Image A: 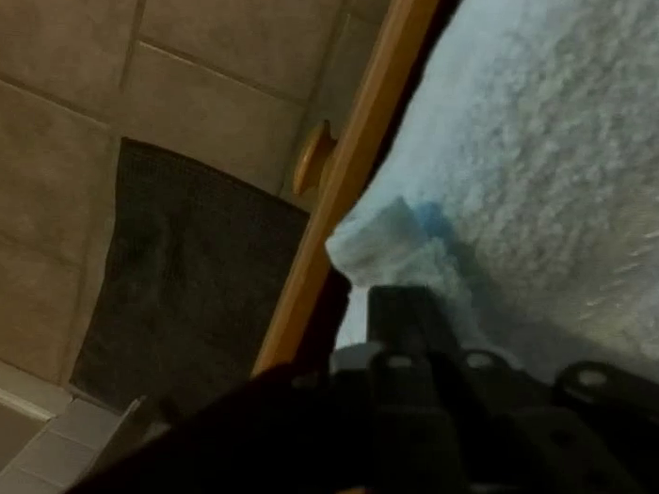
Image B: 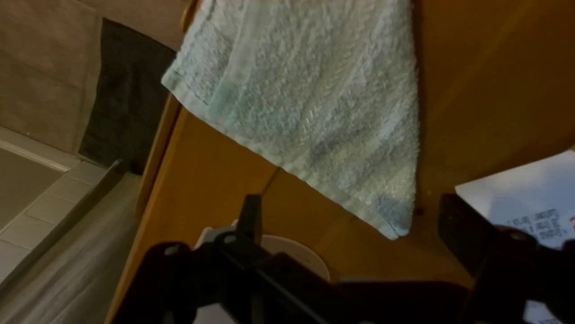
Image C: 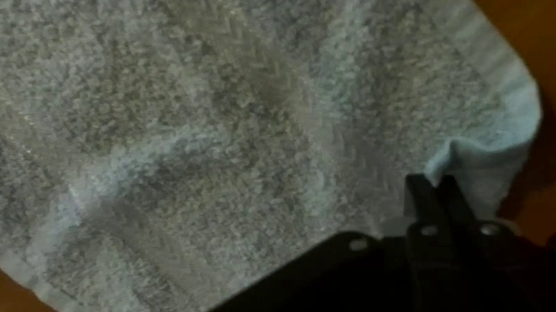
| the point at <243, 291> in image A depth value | 1282 mm |
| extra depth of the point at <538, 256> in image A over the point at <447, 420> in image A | 62 mm |
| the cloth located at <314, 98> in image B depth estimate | 233 mm |
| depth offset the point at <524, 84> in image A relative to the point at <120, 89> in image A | -1028 mm |
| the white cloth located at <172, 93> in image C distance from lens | 196 mm |
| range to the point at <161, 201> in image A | 1253 mm |
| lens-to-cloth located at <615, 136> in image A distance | 154 mm |
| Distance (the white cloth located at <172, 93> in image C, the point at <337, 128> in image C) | 63 mm |
